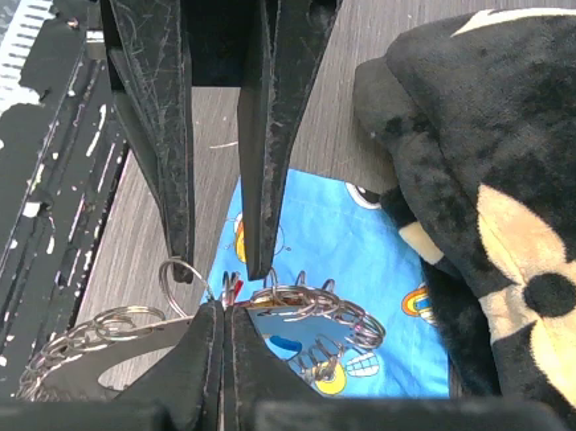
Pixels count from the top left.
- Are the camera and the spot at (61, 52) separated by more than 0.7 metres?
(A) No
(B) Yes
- (A) No
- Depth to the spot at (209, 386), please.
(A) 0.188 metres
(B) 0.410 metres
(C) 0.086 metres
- (C) 0.086 metres
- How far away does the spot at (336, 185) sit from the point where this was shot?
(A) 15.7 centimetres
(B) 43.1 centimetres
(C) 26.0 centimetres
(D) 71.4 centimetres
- (B) 43.1 centimetres
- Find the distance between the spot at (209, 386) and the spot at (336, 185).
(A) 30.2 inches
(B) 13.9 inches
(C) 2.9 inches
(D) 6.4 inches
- (B) 13.9 inches
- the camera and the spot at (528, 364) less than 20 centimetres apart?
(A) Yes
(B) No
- (B) No
